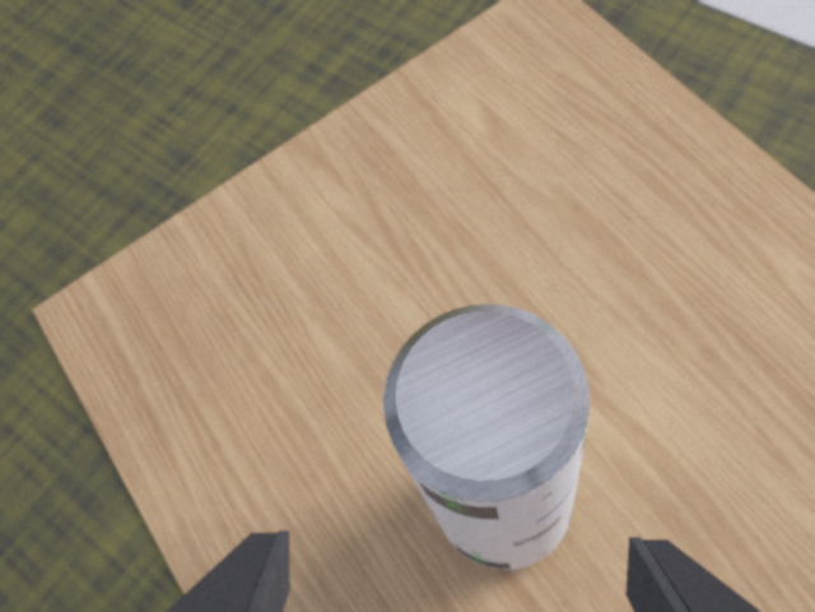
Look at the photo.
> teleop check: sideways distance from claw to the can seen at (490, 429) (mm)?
Right 11mm
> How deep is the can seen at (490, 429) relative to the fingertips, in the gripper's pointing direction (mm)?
~46mm
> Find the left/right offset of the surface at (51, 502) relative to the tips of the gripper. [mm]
Left 167mm
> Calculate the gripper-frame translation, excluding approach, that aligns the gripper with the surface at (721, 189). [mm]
Right 131mm, up 70mm
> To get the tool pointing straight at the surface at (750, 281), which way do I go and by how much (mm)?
Right 136mm, up 32mm
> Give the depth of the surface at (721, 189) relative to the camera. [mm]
~372mm
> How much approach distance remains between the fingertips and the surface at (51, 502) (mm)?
~189mm
